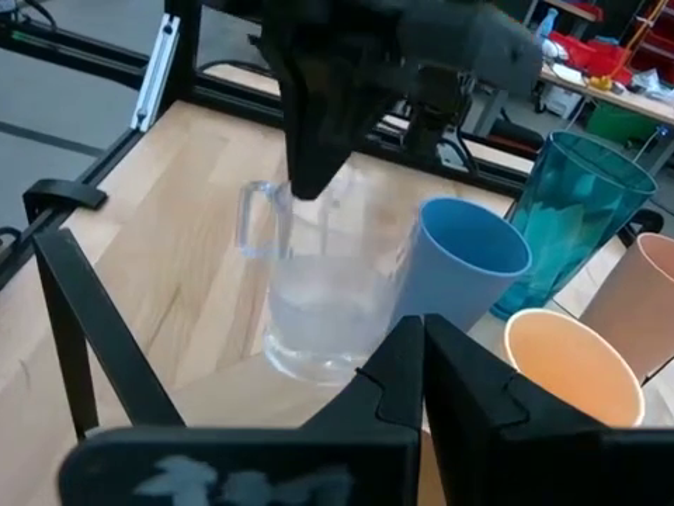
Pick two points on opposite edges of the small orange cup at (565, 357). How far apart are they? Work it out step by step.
Real size ≈ 8.5 cm
Edges: (508, 321), (643, 406)
Size in pixels = √((643 − 508)² + (406 − 321)²) = 160 px
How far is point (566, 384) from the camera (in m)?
0.295
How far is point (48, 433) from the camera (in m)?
0.266
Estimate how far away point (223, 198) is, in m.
0.495
